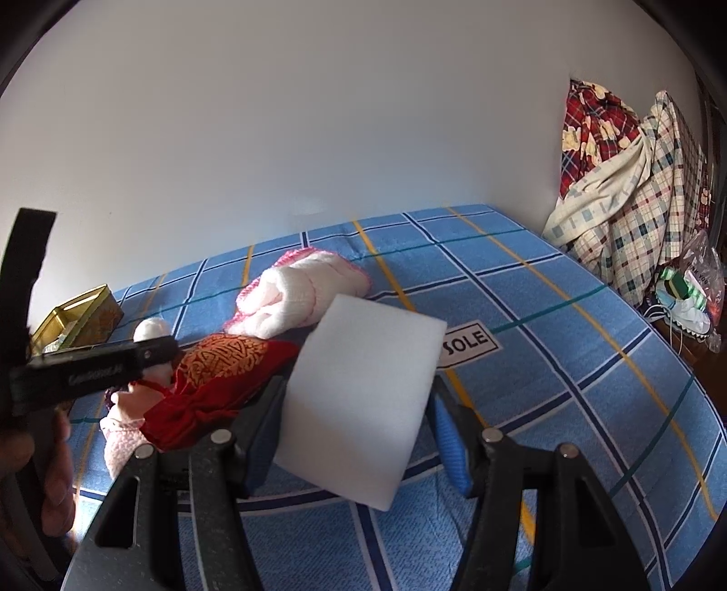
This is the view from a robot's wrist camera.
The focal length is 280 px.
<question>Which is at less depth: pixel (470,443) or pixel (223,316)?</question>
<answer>pixel (470,443)</answer>
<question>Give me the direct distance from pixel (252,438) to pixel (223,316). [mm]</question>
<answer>212</answer>
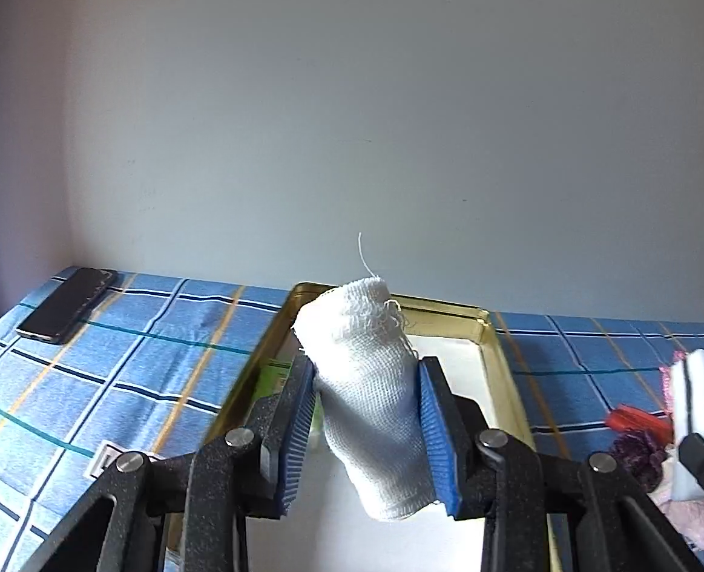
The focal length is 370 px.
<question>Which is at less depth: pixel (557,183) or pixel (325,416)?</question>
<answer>pixel (325,416)</answer>
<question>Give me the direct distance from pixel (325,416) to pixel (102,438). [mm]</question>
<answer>219</answer>
